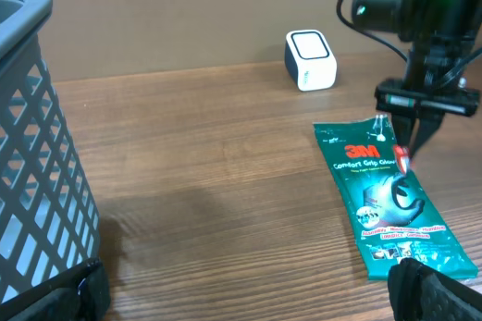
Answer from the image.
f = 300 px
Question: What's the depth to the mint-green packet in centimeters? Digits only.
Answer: 39.1

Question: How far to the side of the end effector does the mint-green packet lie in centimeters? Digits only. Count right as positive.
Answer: 19.4

